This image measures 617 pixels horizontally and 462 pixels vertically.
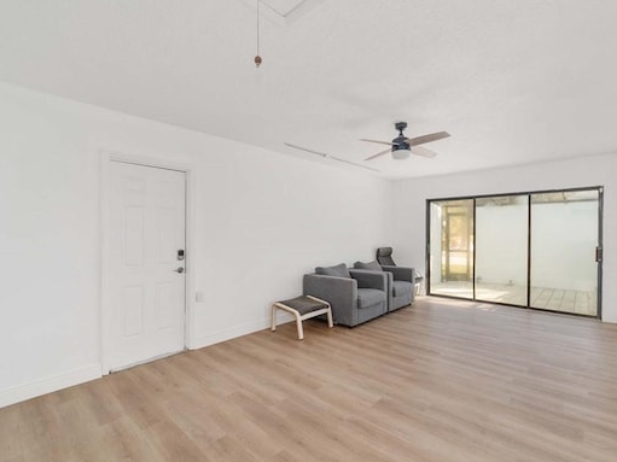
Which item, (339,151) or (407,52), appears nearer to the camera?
(407,52)

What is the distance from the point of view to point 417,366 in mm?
3120

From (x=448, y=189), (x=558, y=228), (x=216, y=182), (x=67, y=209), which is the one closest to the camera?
(x=67, y=209)

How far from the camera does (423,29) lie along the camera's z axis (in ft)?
5.91

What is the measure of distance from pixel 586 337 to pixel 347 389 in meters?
3.32

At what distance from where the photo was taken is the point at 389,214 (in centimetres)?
699

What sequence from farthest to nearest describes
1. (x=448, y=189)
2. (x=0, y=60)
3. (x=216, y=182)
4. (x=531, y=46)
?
(x=448, y=189) > (x=216, y=182) > (x=0, y=60) > (x=531, y=46)

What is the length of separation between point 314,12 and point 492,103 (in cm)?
195

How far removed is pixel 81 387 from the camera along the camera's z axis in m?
2.83

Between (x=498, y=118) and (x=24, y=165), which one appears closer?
(x=24, y=165)

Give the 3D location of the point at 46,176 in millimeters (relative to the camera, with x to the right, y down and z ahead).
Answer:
(-2181, -456, 2766)

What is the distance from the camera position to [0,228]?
8.40 feet

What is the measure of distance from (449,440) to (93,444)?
2.24 metres

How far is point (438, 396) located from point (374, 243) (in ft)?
13.8

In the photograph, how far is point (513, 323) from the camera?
4.45 metres

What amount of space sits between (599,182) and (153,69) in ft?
19.4

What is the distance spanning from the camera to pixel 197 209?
3.72 m

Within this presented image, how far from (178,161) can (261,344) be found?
2.29 meters

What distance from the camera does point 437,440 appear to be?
2.01 metres

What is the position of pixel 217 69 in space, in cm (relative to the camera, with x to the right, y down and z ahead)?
(-65, -118, 233)

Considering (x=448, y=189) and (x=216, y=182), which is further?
(x=448, y=189)

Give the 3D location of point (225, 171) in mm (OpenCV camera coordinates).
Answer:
(-1021, -735, 3995)

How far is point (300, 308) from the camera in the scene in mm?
4158
